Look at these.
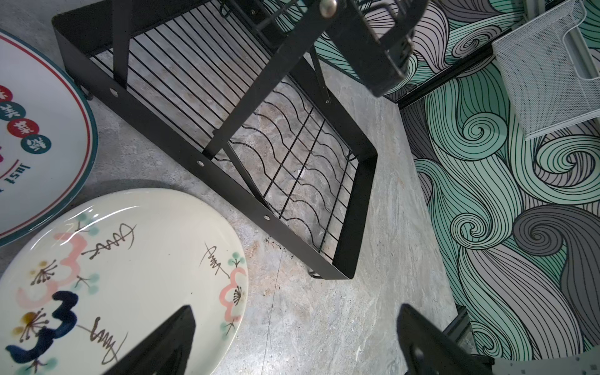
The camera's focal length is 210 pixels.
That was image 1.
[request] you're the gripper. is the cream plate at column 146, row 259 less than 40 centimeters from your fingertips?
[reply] Yes.
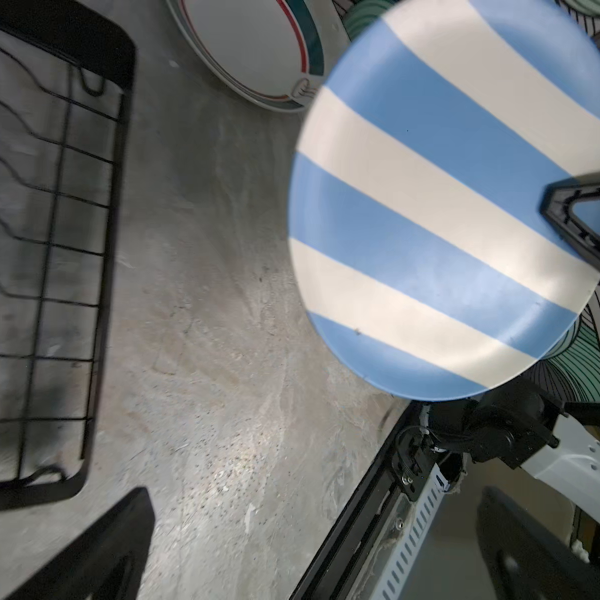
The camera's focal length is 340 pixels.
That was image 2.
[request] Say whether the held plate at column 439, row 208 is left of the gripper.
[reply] No.
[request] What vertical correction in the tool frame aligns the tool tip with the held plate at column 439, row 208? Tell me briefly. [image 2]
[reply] Roughly 5.1 centimeters up.
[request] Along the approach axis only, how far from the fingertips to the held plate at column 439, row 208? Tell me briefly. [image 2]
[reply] Estimated 12.5 centimeters.
